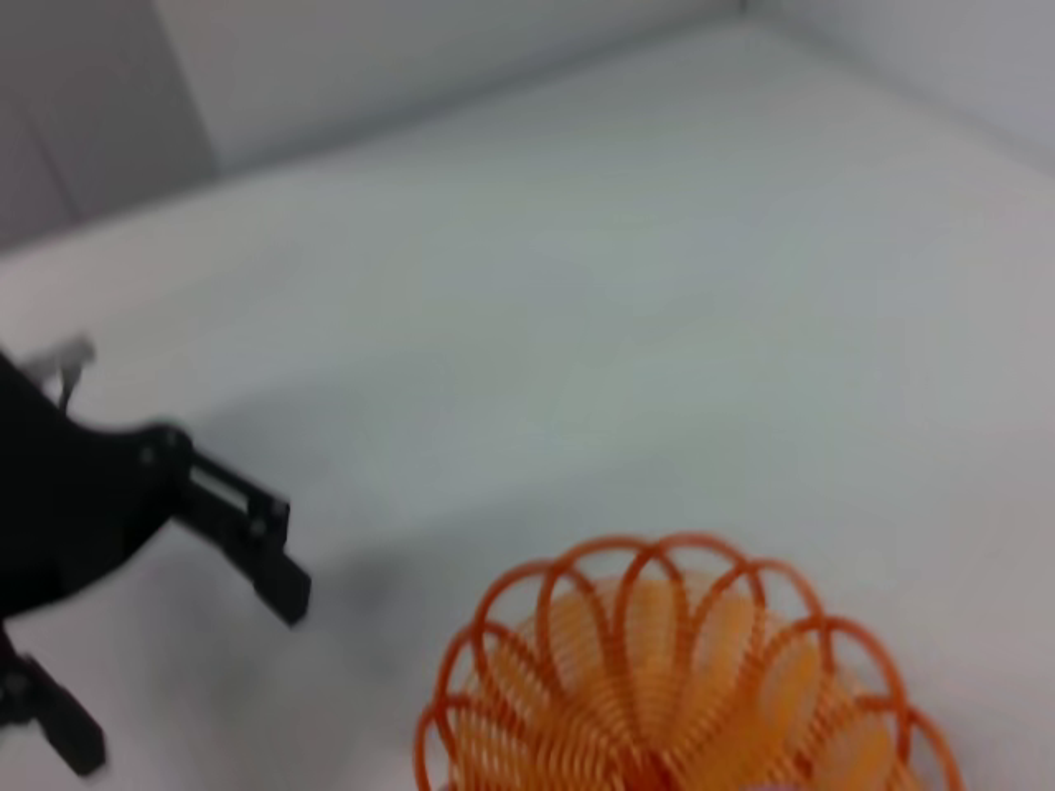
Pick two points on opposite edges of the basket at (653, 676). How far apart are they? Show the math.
Real size ≈ 12.3 cm
Opposite edges: (442, 662), (892, 662)
Apparent size = 892 - 442 = 450 px
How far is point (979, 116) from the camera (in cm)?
55.5
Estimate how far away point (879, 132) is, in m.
0.588
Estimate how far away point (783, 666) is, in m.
0.286
